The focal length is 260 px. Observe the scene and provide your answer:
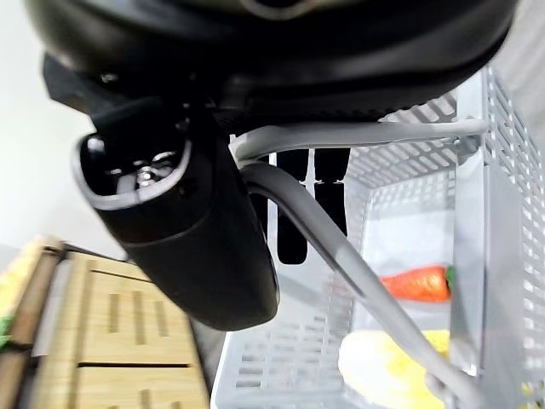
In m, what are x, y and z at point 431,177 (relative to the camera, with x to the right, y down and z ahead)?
(0.235, -0.051, 0.378)

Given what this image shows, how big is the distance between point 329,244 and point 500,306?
167mm

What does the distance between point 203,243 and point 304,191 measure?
3.6cm

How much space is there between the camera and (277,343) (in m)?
0.298

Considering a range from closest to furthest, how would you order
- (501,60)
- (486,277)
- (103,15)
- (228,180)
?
(103,15), (228,180), (486,277), (501,60)

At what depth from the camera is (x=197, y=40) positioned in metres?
0.043

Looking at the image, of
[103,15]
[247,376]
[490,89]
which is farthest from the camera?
[247,376]

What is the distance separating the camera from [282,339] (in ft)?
0.997

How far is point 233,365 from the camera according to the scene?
277 millimetres

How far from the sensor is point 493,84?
198 millimetres

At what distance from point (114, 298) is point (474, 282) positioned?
1156 mm

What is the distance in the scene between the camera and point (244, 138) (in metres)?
0.080

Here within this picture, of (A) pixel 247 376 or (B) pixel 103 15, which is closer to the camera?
(B) pixel 103 15

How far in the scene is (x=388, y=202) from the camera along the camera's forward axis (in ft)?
1.367

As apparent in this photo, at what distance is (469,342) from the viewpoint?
14.1 centimetres

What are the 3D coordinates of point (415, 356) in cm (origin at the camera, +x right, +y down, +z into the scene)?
(5.9, 5.9, 10.4)

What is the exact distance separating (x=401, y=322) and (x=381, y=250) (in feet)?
1.064

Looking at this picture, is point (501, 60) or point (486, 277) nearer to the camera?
point (486, 277)

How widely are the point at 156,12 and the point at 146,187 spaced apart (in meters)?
0.030

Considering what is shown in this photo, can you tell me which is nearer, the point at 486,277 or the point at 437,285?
the point at 486,277

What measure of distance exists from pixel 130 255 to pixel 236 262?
1.01 inches

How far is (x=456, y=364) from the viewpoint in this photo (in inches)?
5.62

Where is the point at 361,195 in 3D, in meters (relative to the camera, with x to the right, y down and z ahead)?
(0.152, -0.028, 0.433)
